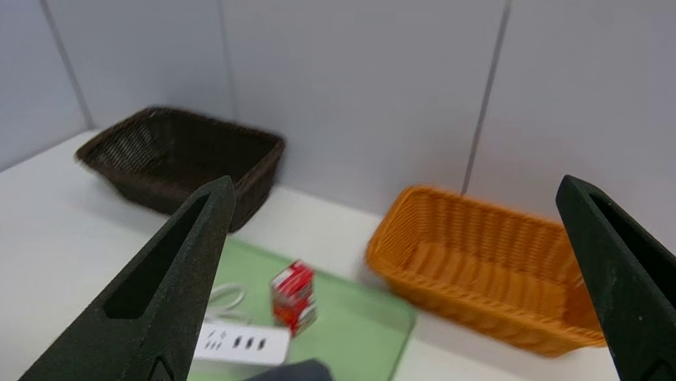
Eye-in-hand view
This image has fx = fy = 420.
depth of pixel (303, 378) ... 41.8cm
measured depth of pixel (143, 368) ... 6.8cm
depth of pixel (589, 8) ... 42.5cm
